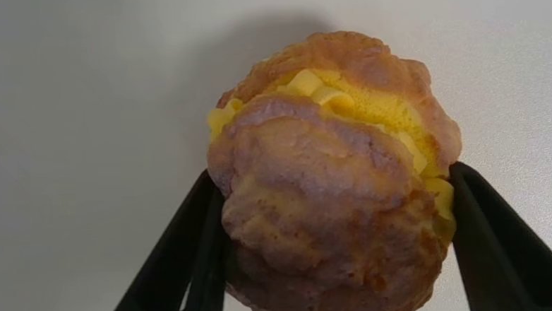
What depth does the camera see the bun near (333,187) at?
0.086 metres.
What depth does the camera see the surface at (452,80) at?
0.141 metres.
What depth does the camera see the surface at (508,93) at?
0.139 metres.
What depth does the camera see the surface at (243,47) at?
0.150 metres.
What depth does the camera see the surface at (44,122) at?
0.164 metres.
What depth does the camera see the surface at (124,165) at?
0.163 metres.
